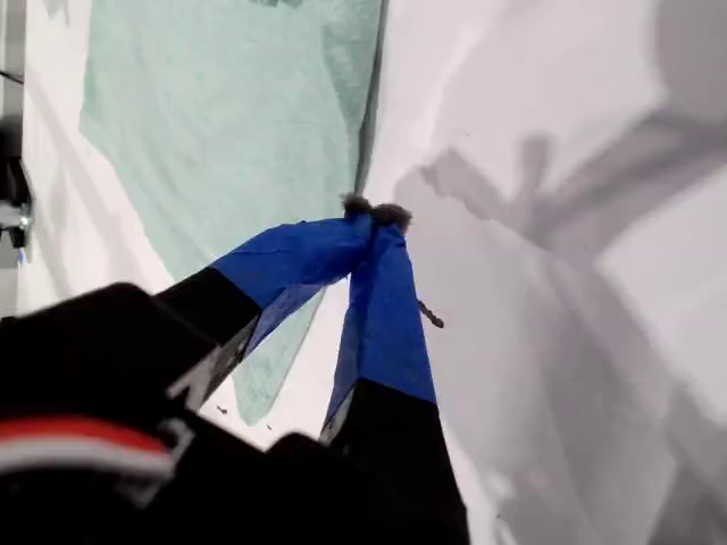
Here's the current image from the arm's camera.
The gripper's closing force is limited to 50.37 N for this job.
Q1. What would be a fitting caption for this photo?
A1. A gripper with blue-wrapped fingers hovers at the edge of a pale green cloth on a white surface.

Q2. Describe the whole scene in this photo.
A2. A black gripper with blue-wrapped fingers and dark fuzzy tips reaches over a white surface. A pale green piece of fabric lies spread out beside it, and shadows fall across the surface. A few dark bits are scattered nearby.

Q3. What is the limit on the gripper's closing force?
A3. The gripper's closing force is limited to 50.37 N.

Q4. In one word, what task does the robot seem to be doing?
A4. Folding

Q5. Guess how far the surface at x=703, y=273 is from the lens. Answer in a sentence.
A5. The surface at x=703, y=273 is at a depth of 0.139 m.

